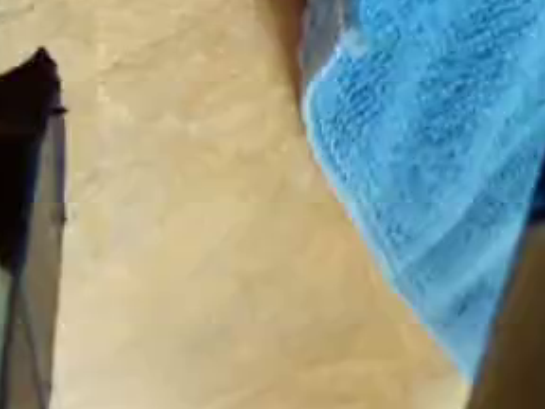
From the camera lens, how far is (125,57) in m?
0.138

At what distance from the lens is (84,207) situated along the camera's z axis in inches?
6.02

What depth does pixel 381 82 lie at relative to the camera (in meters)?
0.167

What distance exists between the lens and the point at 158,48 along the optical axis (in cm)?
14.1
